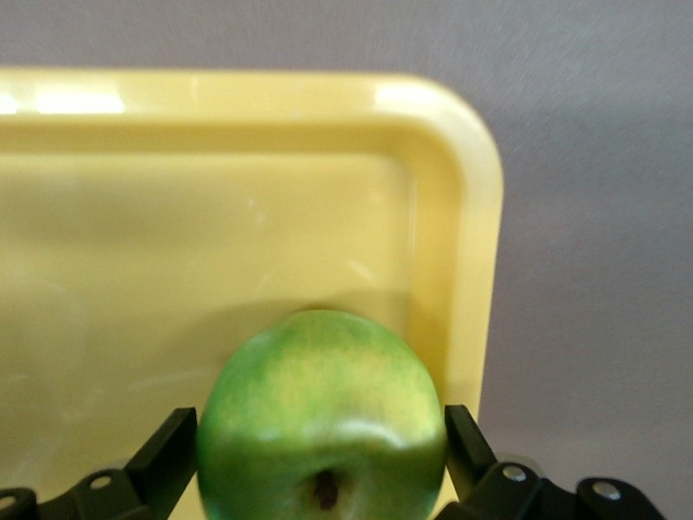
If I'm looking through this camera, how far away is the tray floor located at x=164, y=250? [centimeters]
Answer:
Around 15.4 cm.
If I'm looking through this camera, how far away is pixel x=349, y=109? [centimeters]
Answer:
Around 12.1 cm.
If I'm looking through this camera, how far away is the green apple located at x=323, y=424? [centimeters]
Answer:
Around 11.0 cm.
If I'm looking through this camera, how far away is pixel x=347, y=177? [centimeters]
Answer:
Around 15.1 cm.
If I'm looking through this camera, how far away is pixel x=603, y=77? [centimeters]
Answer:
Around 15.4 cm.
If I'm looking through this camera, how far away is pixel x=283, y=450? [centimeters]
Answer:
Around 10.8 cm.
